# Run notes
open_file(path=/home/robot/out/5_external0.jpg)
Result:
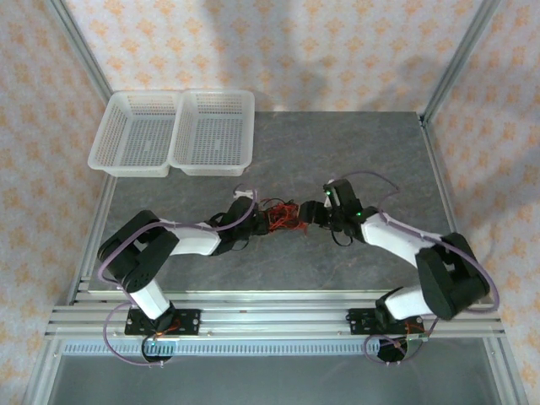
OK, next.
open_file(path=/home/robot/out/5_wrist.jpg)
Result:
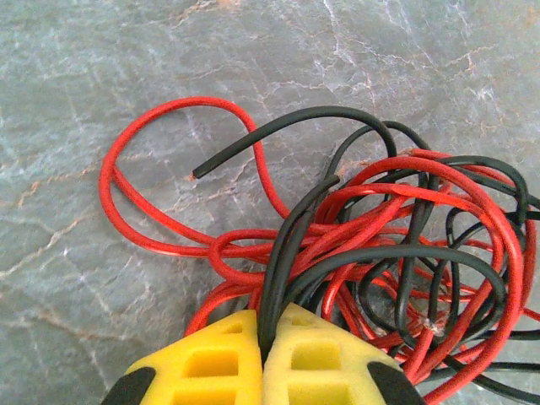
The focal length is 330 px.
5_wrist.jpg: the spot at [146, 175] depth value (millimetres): 113
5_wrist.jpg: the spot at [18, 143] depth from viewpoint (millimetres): 97
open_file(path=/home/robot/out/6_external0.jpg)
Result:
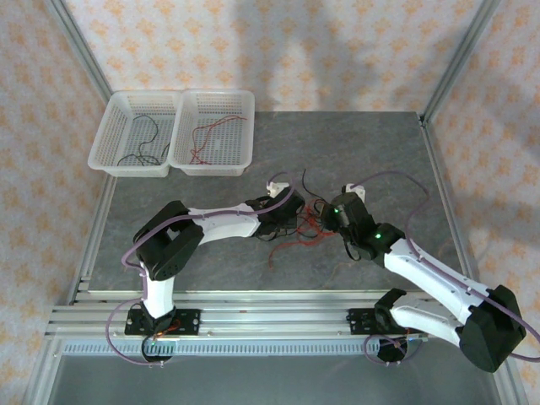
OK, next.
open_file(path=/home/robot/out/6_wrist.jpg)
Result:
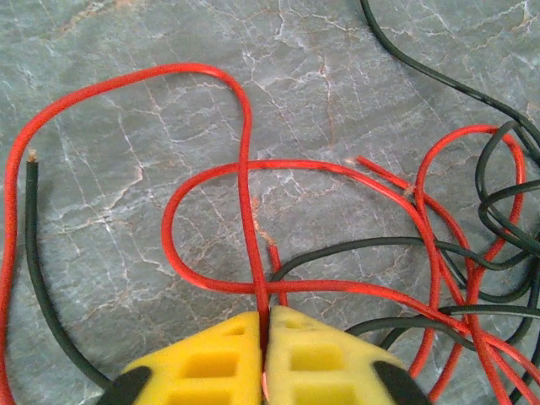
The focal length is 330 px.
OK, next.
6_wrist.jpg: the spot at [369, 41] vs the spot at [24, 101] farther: spot at [369, 41]
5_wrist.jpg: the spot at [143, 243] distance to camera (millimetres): 104
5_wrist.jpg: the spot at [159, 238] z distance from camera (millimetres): 110
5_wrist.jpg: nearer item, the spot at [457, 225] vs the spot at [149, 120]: spot at [149, 120]
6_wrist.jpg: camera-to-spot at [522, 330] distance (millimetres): 143
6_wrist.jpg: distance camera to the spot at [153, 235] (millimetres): 121
